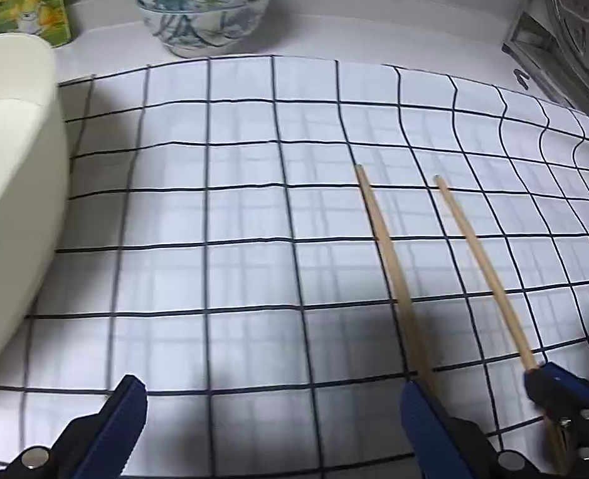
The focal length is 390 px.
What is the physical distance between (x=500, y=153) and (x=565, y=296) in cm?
12.9

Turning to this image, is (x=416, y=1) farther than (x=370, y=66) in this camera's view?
Yes

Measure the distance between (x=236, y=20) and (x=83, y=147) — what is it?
0.502 feet

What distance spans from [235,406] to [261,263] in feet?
0.24

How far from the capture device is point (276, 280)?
193 mm

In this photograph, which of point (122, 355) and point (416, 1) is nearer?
point (122, 355)

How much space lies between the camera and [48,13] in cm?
29.6

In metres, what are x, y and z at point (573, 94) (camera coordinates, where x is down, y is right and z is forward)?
(-0.183, 0.333, 0.348)

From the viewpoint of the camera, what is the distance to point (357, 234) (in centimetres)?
21.5

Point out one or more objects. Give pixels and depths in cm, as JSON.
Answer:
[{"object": "chopstick", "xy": [485, 267], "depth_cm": 21.4}, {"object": "black grid", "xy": [212, 235], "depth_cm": 20.4}, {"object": "cream oval bowl", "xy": [24, 248], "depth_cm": 13.9}]

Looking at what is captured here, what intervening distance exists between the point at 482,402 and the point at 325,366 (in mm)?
86

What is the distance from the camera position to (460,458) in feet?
0.23

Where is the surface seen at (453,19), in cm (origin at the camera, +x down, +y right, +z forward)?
(-28.2, 20.2, 40.1)

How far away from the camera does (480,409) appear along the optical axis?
0.540 ft

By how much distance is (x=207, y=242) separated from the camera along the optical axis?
20.1cm

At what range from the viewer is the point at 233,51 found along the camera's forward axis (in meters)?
0.31

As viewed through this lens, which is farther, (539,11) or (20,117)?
(539,11)

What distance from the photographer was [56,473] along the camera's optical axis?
60 mm
